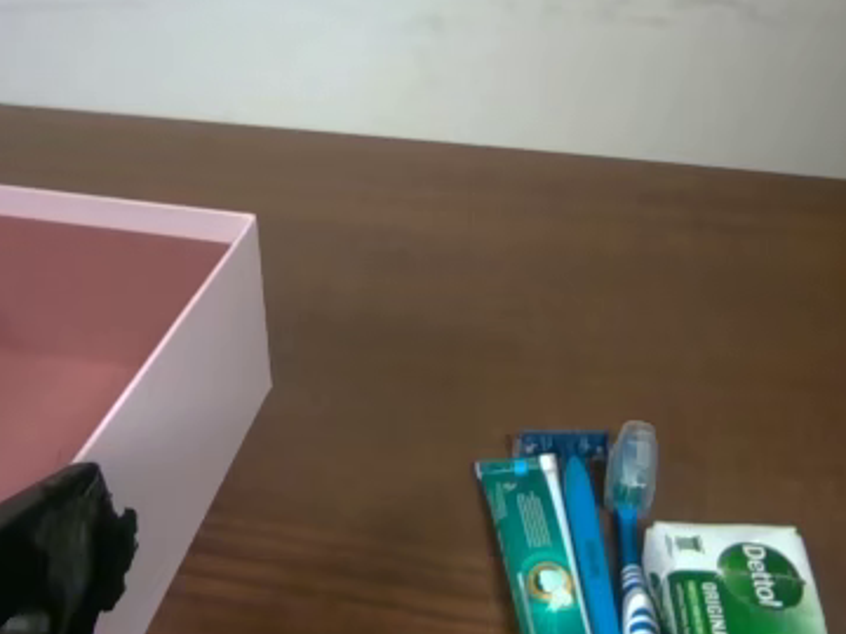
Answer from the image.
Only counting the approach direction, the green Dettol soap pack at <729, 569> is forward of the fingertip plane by 4.3 inches.
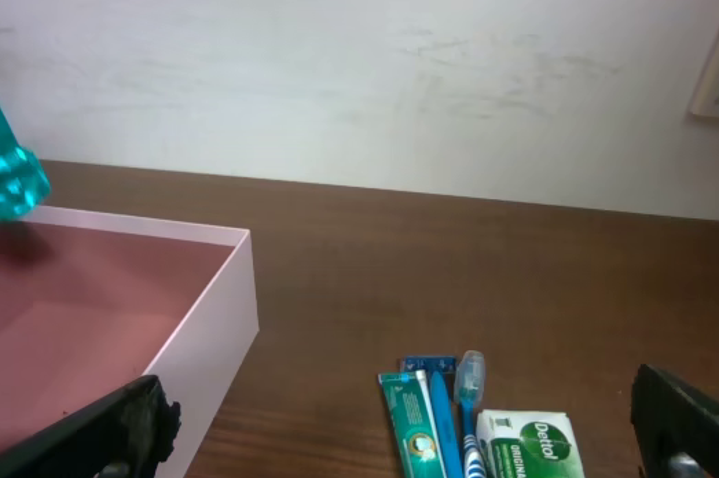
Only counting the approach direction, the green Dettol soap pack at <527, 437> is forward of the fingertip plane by 4.3 inches.
